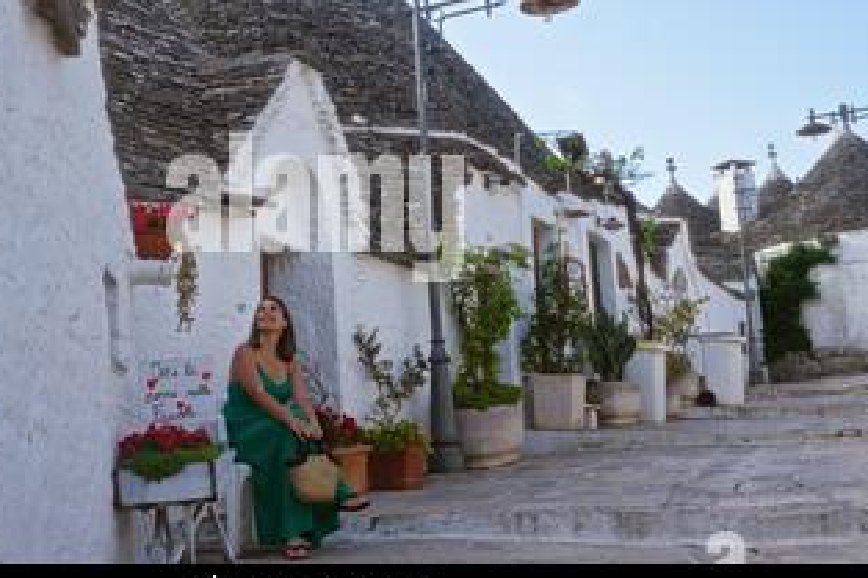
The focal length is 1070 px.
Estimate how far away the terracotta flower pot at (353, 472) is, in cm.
683.6
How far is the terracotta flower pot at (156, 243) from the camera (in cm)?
512.9
